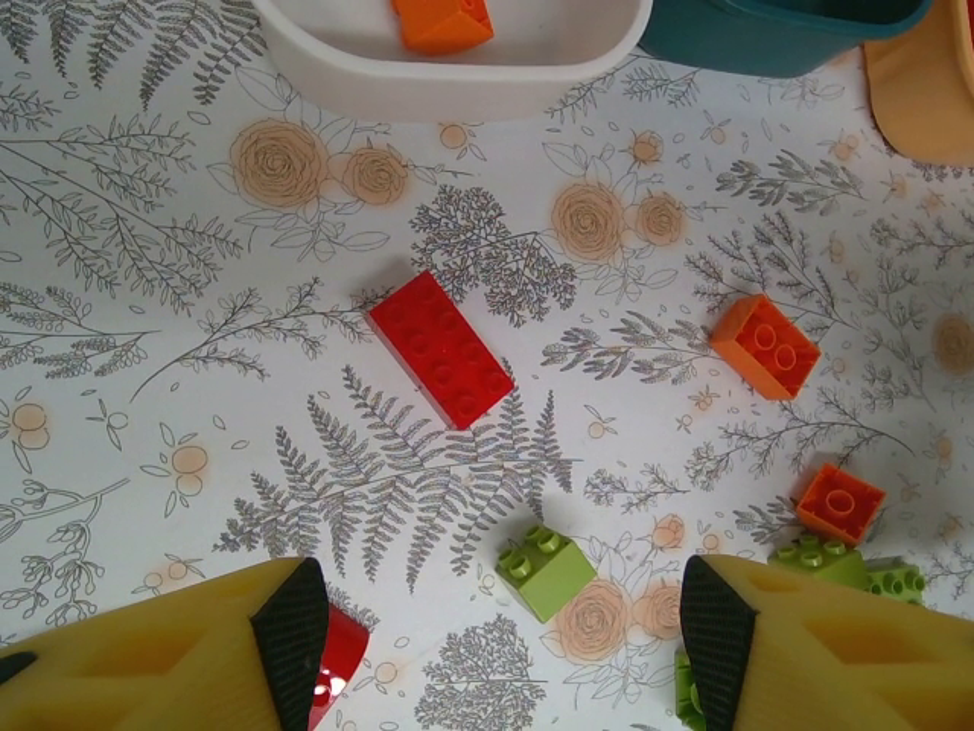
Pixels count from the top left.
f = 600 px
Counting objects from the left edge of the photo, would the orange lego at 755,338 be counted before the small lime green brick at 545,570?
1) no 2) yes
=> 1) no
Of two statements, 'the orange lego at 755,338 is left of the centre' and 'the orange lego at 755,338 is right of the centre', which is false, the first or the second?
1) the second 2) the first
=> 2) the first
